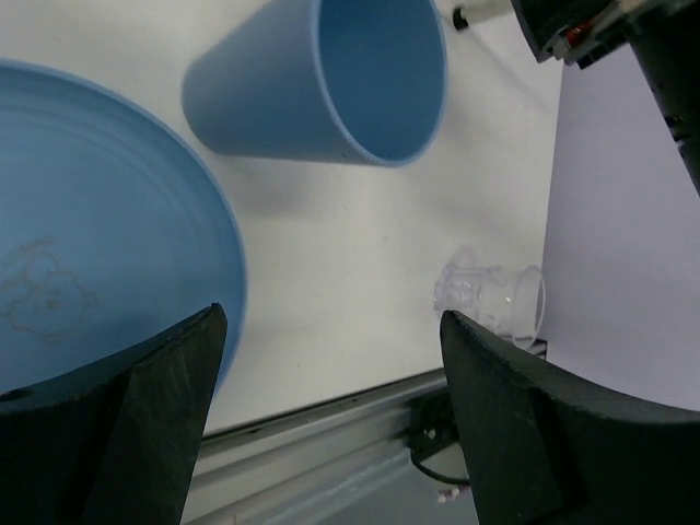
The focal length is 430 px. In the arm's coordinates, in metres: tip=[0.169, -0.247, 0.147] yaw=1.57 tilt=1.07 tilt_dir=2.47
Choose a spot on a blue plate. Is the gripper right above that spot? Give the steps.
Blue plate: pixel (120, 241)
Spot straight below the gripper: (158, 275)
Gap right in the image ≈ -0.019 m
Gap up in the image ≈ 0.020 m
Image right, in the arm's axes = (cos(yaw), sin(yaw)) = (cos(1.57), sin(1.57)) = (0.001, 1.000)
Image up, in the arm's axes = (-sin(yaw), cos(yaw)) = (-1.000, 0.001)
Move = gap right × image right + gap up × image up = -0.019 × (0.001, 1.000) + 0.020 × (-1.000, 0.001) = (-0.020, -0.019) m
New position = tip + move = (0.169, -0.247) + (-0.020, -0.019) = (0.149, -0.266) m
Distance to move = √((-0.020)² + (-0.019)²) = 0.028 m
Lined up (within 0.02 m)? 0.028 ≥ 0.02, so no
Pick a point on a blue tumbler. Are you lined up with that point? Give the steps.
Blue tumbler: pixel (324, 81)
Spot straight below the gripper: (158, 275)
Gap right in the image ≈ 0.007 m
Gap up in the image ≈ 0.082 m
Image right, in the arm's axes = (cos(yaw), sin(yaw)) = (cos(1.57), sin(1.57)) = (0.001, 1.000)
Image up, in the arm's axes = (-sin(yaw), cos(yaw)) = (-1.000, 0.001)
Move = gap right × image right + gap up × image up = 0.007 × (0.001, 1.000) + 0.082 × (-1.000, 0.001) = (-0.082, 0.007) m
New position = tip + move = (0.169, -0.247) + (-0.082, 0.007) = (0.087, -0.240) m
Distance to move = √((-0.082)² + 0.007²) = 0.082 m
Lined up (within 0.02 m)? 0.082 ≥ 0.02, so no
